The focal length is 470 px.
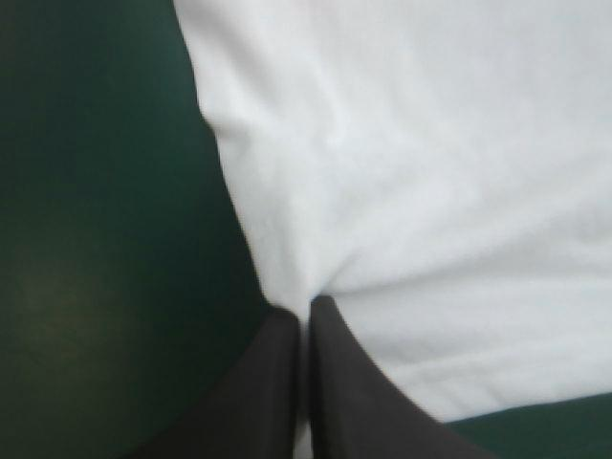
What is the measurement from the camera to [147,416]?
18.5 centimetres

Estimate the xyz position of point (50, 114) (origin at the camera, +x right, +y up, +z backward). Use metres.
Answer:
(-0.089, 0.033, -0.170)

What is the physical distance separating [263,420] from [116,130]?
134 mm

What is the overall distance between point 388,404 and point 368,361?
0.015 m

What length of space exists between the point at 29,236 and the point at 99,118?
0.167ft

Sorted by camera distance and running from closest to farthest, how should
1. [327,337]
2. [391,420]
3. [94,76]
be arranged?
1. [391,420]
2. [327,337]
3. [94,76]

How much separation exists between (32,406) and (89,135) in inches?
4.16

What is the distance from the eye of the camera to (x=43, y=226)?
0.174m

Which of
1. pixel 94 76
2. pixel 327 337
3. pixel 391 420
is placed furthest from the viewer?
pixel 94 76

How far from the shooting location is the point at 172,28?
16.8 cm

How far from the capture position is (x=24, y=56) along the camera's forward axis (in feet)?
0.547

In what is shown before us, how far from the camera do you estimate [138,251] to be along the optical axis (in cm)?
17.7

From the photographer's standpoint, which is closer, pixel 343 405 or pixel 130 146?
pixel 343 405

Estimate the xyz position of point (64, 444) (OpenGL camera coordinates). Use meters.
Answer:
(-0.091, -0.092, -0.183)

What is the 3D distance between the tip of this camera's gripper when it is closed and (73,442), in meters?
0.125

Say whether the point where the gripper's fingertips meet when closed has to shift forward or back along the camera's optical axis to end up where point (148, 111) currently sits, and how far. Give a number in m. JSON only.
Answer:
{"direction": "forward", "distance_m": 0.051}

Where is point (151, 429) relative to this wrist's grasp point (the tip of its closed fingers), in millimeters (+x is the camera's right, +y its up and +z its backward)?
(-60, -55, -65)

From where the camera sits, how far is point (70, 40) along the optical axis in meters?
0.167

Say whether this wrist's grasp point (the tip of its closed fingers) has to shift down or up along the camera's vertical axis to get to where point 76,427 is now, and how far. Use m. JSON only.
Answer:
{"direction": "down", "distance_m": 0.054}

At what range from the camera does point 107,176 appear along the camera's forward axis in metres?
0.173

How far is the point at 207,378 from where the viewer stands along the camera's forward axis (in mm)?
185

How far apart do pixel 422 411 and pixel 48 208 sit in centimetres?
15.4

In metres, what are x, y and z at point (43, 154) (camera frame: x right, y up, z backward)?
(-0.093, 0.018, -0.171)

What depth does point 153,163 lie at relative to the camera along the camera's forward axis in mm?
173

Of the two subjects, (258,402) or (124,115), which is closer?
(258,402)

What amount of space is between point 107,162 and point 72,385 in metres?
0.086

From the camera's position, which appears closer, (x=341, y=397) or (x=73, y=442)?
(x=341, y=397)
